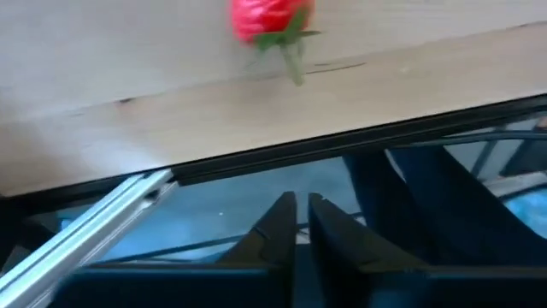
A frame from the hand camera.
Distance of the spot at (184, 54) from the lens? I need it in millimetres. approximately 131 mm
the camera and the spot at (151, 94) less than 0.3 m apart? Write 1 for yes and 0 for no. 1
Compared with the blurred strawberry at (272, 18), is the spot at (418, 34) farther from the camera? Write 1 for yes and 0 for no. 1
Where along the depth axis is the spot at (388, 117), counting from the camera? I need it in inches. approximately 7.0 in
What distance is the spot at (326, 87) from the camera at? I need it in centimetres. approximately 15.5 cm
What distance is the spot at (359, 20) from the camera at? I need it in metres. approximately 0.131 m
